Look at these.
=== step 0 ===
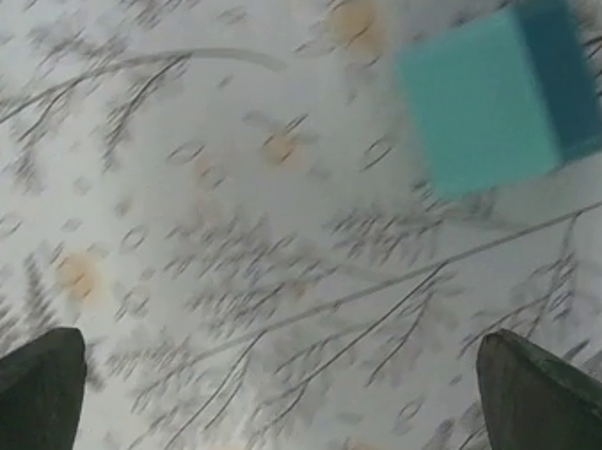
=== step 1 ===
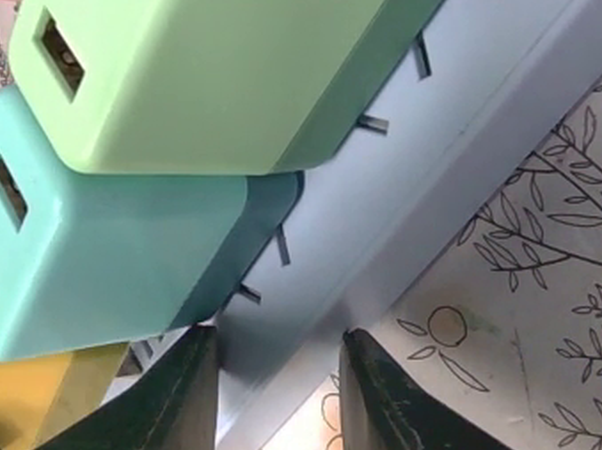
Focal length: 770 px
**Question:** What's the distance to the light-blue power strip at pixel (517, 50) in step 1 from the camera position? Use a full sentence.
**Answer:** The image puts the light-blue power strip at pixel (517, 50) in step 1 at a depth of 0.101 m.

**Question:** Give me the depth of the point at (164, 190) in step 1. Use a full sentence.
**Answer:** The point at (164, 190) in step 1 is at a depth of 0.109 m.

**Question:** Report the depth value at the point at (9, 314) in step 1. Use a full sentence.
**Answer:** The point at (9, 314) in step 1 appears at a camera distance of 0.110 m.

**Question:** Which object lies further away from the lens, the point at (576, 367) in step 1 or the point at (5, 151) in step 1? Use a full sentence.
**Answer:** Of the point at (576, 367) in step 1 and the point at (5, 151) in step 1, the one farther from the camera is the point at (576, 367) in step 1.

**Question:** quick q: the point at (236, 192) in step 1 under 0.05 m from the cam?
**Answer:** no

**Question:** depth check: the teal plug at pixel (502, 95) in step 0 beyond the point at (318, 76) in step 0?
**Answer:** no

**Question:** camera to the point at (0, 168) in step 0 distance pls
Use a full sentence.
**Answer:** The point at (0, 168) in step 0 has a depth from the camera of 0.248 m.

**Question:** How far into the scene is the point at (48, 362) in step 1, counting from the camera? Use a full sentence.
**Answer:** Relative to the camera, the point at (48, 362) in step 1 sits at a depth of 0.130 m.

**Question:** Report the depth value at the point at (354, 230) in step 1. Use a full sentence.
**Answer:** The camera sees the point at (354, 230) in step 1 at a depth of 0.123 m.

